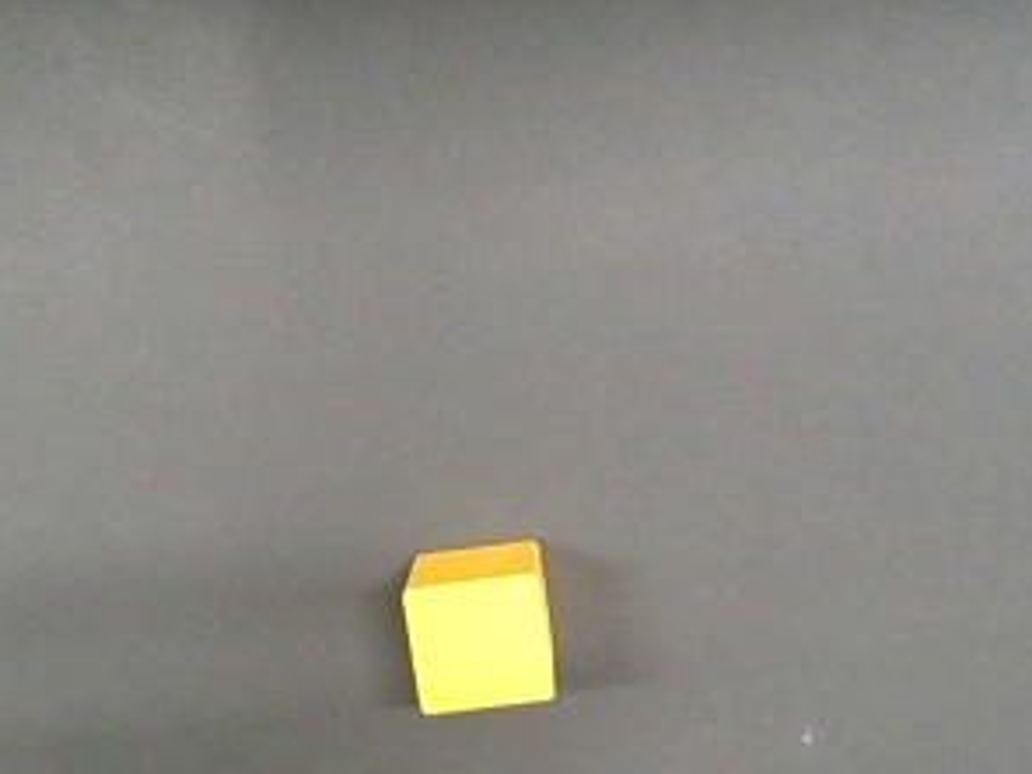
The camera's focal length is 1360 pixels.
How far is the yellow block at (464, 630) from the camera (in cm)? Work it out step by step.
Actual size ≈ 5.2 cm
Opposite edges: (408, 637), (550, 620)
Size in pixels = √((550 - 408)² + (637 - 620)²) = 143 px
Depth = focal length × actual size / size in pixels = 1360 × 5.2 / 143 = 49.5 cm
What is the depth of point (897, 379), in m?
0.529
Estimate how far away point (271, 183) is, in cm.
52.1
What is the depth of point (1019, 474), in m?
0.534
